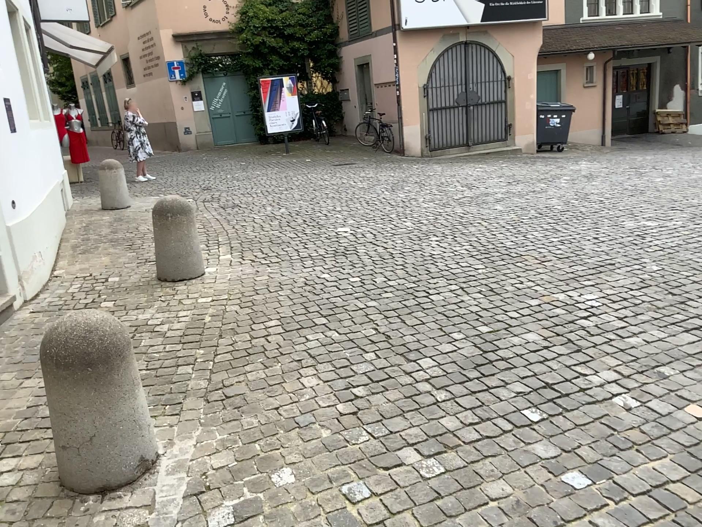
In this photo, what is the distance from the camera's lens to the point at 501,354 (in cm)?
333

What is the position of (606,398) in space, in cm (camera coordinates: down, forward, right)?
(65, 283, 127)

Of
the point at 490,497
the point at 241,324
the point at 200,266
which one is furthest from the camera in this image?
the point at 200,266

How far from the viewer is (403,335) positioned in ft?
12.0

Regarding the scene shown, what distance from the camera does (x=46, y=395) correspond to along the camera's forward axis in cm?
236

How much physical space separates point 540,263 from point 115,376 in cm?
372

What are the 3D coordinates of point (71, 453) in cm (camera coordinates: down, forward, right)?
(75, 232, -109)

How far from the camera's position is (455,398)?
9.47 ft

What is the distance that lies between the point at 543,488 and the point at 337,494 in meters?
0.78

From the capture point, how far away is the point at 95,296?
4.66 meters

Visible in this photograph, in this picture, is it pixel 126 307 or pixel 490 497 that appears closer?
pixel 490 497

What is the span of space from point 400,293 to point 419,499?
7.52 feet

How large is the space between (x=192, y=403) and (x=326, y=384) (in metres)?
0.69

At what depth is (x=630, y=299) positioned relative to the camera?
410 cm

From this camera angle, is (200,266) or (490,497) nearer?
(490,497)

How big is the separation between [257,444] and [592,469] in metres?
1.39

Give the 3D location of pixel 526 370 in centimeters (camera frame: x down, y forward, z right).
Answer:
(57, 313, 98)

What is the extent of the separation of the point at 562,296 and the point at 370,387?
1.90 metres

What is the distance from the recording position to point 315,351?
136 inches

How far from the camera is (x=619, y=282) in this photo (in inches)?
175

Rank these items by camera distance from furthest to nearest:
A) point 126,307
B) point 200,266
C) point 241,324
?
point 200,266, point 126,307, point 241,324

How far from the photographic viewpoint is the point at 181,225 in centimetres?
485
